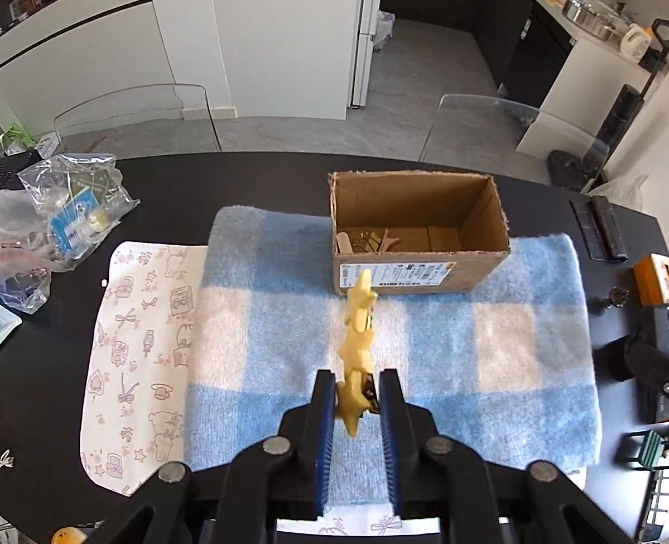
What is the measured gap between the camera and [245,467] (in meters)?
0.065

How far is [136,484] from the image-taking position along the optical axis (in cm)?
35.4

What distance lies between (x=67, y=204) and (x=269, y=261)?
453 millimetres

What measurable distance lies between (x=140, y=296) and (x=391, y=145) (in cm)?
144.1

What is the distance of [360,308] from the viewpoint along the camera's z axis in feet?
0.394

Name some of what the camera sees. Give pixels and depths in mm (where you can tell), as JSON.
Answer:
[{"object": "printed mat", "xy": [136, 344], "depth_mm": 441}, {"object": "yellow star hair clip", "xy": [356, 338], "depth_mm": 117}, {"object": "blue-and-white checked towel", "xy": [516, 323], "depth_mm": 441}, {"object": "black table", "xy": [52, 311]}, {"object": "cardboard box", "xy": [418, 261], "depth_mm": 355}]

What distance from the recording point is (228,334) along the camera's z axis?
42.0 centimetres

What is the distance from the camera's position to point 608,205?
1.842 feet

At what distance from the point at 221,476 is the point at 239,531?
0.073 ft

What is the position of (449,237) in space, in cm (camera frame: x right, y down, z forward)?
(16.9, -5.3, 48.6)

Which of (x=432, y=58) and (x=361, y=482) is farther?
(x=432, y=58)

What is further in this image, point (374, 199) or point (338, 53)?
point (338, 53)

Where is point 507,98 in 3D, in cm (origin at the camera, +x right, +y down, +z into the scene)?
(106.6, -111.8, 176.6)

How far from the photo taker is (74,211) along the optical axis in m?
0.511

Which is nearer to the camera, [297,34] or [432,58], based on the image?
[297,34]

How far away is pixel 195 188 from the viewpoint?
1.849 ft

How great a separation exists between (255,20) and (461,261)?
4.701 ft

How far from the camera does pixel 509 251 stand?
335 mm
